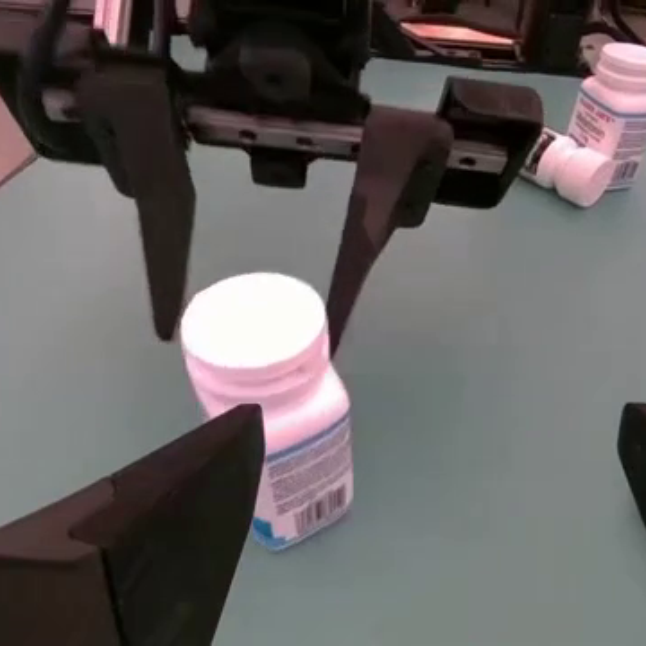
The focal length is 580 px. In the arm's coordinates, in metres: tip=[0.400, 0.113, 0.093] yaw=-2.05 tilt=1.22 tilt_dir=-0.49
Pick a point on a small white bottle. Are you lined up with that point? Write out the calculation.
Small white bottle: at (616, 115)
Where the gripper would land if lowered straight down: (407, 643)
Error right in the image: about 0.134 m
Error up in the image: about 0.285 m
Image right, in the arm's axes = (cos(yaw), sin(yaw)) = (cos(-2.05), sin(-2.05)) = (-0.461, -0.887)
Image up, in the arm's axes = (-sin(yaw), cos(yaw)) = (0.887, -0.461)
Move = error right * image right + error up * image up = 0.134 * (-0.461, -0.887) + 0.285 * (0.887, -0.461) = (0.191, -0.250) m
Target = tip + move = (0.400, 0.113) + (0.191, -0.250) = (0.591, -0.137) m
Length of the move = sqrt(0.191^2 + (-0.250)^2) = 0.315 m
Lined up (within 0.02 m)? 0.315 >= 0.02, so no
